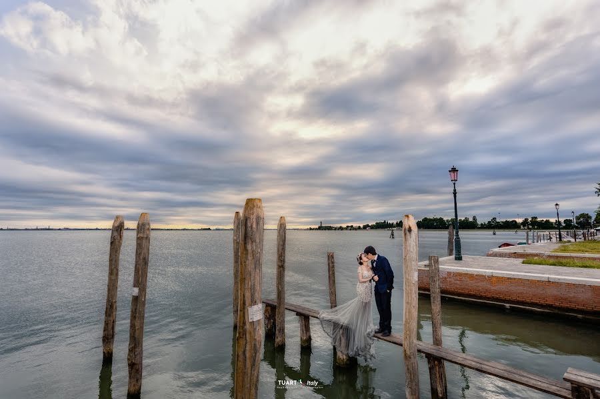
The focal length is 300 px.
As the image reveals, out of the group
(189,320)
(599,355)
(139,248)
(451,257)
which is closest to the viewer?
(139,248)

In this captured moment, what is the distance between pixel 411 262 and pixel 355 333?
9.12 feet

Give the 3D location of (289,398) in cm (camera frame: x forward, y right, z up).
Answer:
(716, -26, -480)

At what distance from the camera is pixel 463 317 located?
1234cm

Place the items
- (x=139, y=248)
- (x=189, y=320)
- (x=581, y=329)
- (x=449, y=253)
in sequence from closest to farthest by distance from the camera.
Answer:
(x=139, y=248) < (x=581, y=329) < (x=189, y=320) < (x=449, y=253)

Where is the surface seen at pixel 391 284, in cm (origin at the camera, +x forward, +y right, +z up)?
(729, 223, -209)

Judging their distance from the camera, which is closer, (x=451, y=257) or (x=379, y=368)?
(x=379, y=368)

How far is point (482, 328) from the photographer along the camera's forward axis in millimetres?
11047

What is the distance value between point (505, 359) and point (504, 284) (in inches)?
190

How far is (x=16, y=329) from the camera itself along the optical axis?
12656 mm

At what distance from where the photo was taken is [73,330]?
1248 centimetres

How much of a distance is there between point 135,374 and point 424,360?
768 cm

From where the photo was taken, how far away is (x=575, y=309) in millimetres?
10750

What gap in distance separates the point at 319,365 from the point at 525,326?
7957mm

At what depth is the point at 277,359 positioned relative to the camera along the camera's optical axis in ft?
29.9

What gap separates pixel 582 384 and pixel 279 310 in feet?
22.3

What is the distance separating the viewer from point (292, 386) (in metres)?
7.67

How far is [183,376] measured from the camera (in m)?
8.16

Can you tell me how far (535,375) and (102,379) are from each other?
10.0m

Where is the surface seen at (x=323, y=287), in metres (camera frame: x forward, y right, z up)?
(21.50, 1.66, -6.36)

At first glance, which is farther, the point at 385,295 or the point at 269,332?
the point at 269,332

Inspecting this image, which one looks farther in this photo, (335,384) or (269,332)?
(269,332)

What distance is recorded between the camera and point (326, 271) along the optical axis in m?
29.3
